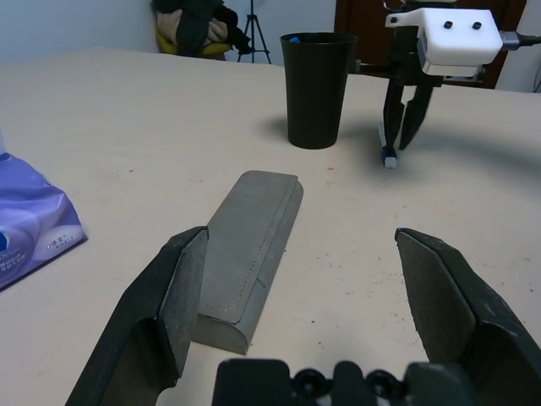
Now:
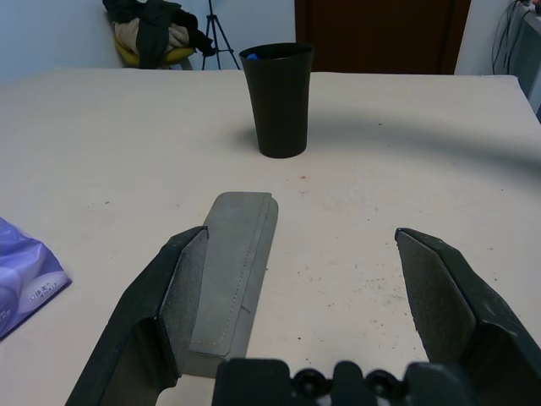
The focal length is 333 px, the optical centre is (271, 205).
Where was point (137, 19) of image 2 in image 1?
[180, 11]
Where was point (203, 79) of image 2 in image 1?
[238, 70]
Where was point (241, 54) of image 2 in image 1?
[283, 38]
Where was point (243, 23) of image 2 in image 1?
[282, 26]
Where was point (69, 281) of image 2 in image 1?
[85, 237]
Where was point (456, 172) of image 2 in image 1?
[492, 180]
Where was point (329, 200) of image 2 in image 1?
[355, 193]
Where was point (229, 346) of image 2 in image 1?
[240, 315]
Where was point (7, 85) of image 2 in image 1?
[50, 58]
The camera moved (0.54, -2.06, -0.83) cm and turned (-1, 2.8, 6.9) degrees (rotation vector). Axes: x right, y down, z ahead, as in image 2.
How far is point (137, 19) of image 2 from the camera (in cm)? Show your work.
In image 1: (180, 11)
Lens distortion: small
Corrected for the turn = (180, 11) rotated by (1, -2.8, -6.9) degrees = (137, 14)
Shift in y = 14 - 19 = -5 px, too small to triangulate
Estimated depth ~ 150.6 cm
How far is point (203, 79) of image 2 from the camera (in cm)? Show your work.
In image 1: (238, 70)
Lens distortion: small
Corrected for the turn = (238, 70) rotated by (1, -2.8, -6.9) degrees = (205, 68)
Shift in y = 68 - 79 = -11 px
Pixels from centre = 68 - 205 = -137 px
Depth = (focal length * move down - pixels from centre * move ahead) / shift = (333 * (-2.06) - (-137) * (-0.83)) / (-11) = (-685.98 - 113.71) / (-11) = -799.69 / (-11) = 72.7 cm
